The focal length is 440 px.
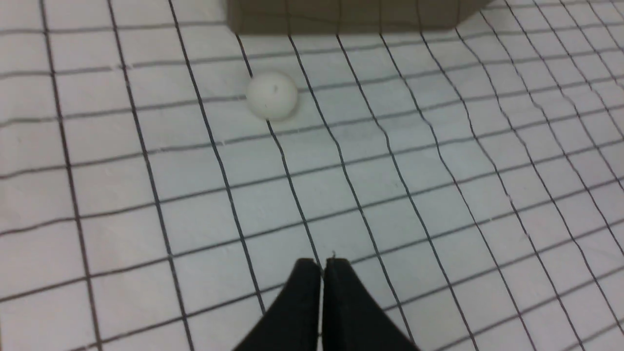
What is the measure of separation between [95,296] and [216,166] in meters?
0.117

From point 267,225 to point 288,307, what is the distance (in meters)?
0.235

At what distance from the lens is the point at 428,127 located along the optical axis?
411 millimetres

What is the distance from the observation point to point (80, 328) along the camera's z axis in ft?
0.843

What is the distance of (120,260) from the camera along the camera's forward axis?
0.918 ft

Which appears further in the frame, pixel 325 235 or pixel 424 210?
pixel 424 210

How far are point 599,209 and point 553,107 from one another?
0.390 ft

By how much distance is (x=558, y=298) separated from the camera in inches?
14.78

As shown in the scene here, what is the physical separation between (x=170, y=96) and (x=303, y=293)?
0.944ft

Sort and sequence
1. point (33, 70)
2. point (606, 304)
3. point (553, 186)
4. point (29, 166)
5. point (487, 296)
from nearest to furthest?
point (29, 166), point (33, 70), point (487, 296), point (606, 304), point (553, 186)

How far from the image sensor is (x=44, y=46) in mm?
332

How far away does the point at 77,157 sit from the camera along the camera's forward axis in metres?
0.300

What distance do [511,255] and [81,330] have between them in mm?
328

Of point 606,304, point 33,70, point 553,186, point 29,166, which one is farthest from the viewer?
point 553,186

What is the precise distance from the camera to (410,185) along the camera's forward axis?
0.376 meters

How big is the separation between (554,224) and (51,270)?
40.6cm

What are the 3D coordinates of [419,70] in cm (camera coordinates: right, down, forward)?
(10.6, -11.1, 44.2)

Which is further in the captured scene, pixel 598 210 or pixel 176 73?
pixel 598 210

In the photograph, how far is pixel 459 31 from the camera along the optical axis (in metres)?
0.490

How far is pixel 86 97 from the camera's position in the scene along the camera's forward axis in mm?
323

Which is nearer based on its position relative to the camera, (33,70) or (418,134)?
(33,70)

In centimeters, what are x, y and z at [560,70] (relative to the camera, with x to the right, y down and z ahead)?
(28.8, -12.9, 51.6)

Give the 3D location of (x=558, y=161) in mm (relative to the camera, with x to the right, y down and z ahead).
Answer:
(246, -20, 446)
